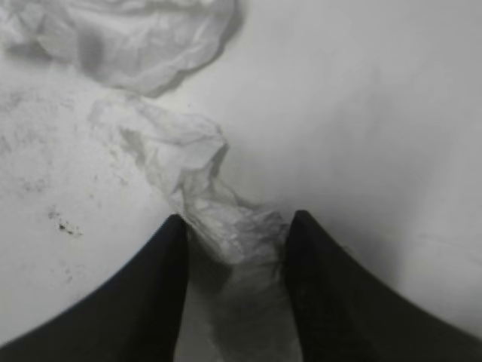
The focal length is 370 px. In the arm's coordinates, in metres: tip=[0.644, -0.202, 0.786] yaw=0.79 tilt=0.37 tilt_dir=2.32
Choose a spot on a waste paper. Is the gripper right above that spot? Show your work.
Waste paper: at (226, 226)
Where the gripper would land: (239, 244)
Error right in the image ≈ -0.004 m
Error up in the image ≈ 0.007 m
Image right, in the arm's axes = (cos(yaw), sin(yaw)) = (cos(0.79), sin(0.79)) = (0.704, 0.710)
Image up, in the arm's axes = (-sin(yaw), cos(yaw)) = (-0.710, 0.704)
Move = error right × image right + error up × image up = -0.004 × (0.704, 0.710) + 0.007 × (-0.710, 0.704) = (-0.008, 0.002) m
New position = tip + move = (0.644, -0.202) + (-0.008, 0.002) = (0.636, -0.200) m
Length of the move = √((-0.008)² + 0.002²) = 0.008 m
Lined up (within 0.02 m)? 0.008 < 0.02, so yes
